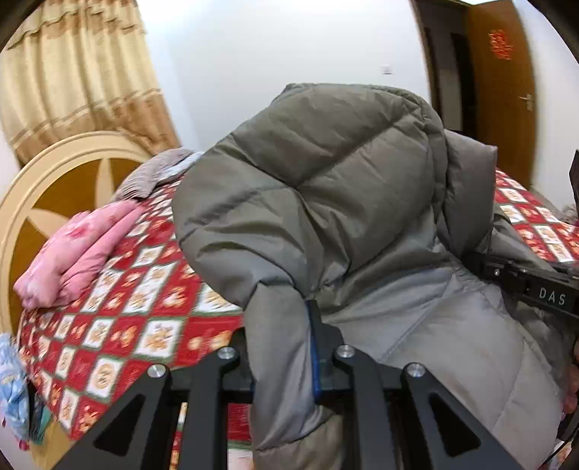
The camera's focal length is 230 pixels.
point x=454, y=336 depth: 93 millimetres
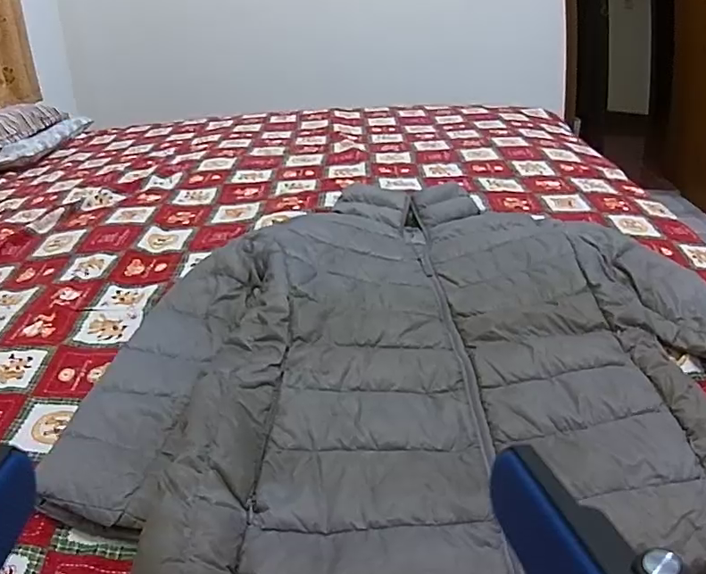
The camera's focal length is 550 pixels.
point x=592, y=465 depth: 366 millimetres
